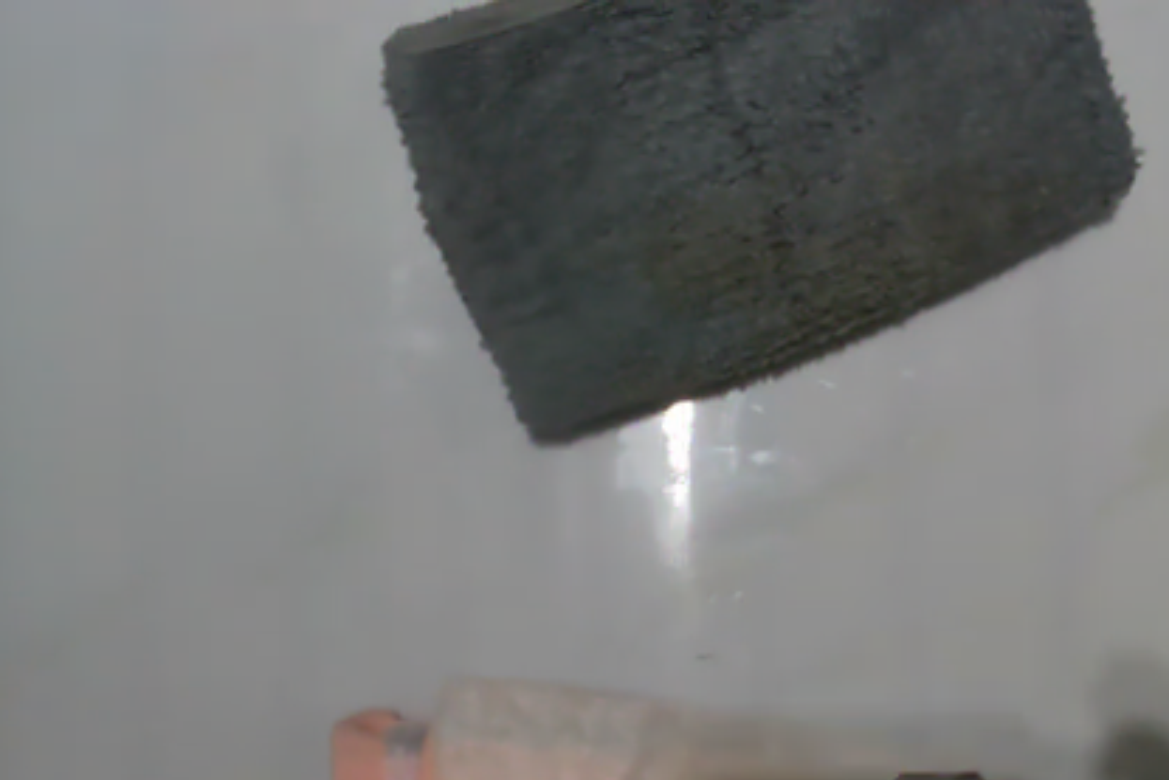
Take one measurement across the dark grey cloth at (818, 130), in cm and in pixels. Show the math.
True span ≈ 18.6 cm
Opposite edges: (442, 247), (1096, 45)
Span in the image = √((1096 - 442)² + (247 - 45)²) = 684 px
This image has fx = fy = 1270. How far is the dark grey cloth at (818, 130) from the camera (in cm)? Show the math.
Distance = focal length · true span / span in the image = 1270 · 18.6 / 684 = 34.5 cm
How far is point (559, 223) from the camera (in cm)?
34.2
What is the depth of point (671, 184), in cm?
34.6
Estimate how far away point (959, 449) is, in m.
0.385
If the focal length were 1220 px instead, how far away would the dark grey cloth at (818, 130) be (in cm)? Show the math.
Distance = focal length · true span / span in the image = 1220 · 18.6 / 684 = 33.2 cm
